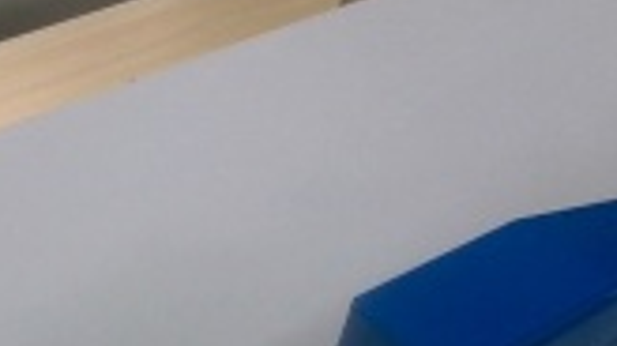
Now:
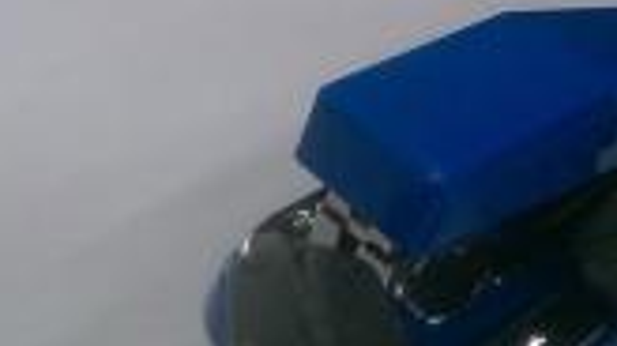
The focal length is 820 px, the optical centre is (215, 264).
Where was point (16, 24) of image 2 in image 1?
[112, 203]
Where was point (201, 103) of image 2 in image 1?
[270, 272]
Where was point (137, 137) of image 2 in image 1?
[214, 305]
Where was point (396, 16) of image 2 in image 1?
[446, 185]
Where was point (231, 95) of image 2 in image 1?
[296, 265]
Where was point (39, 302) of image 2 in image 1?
out of view
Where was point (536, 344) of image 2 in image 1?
out of view
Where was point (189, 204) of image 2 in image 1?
out of view
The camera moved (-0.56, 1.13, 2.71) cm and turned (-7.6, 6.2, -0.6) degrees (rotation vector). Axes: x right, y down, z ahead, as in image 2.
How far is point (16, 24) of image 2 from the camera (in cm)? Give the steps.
Match in image 1: (112, 203)
Lens distortion: small
With the camera's turn undone = (112, 203) rotated by (7.6, -6.2, 0.6) degrees = (18, 88)
Disparity in y = 88 - 24 = 64 px
Pixels from centre = 88 - 264 = -176 px
Depth = (focal length × move down - pixels from centre × move ahead) / disparity = (820 × 1.13 - (-176) × 2.71) / 64 = (926.6 - (-476.96)) / 64 = 1403.56 / 64 = 21.9 cm
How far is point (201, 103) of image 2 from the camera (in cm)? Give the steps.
Match in image 1: (270, 272)
Lens distortion: small
With the camera's turn undone = (270, 272) rotated by (7.6, -6.2, 0.6) degrees = (182, 163)
Disparity in y = 163 - 103 = 60 px
Pixels from centre = 163 - 264 = -101 px
Depth = (focal length × move down - pixels from centre × move ahead) / disparity = (820 × 1.13 - (-101) × 2.71) / 60 = (926.6 - (-273.71)) / 60 = 1200.31 / 60 = 20.0 cm
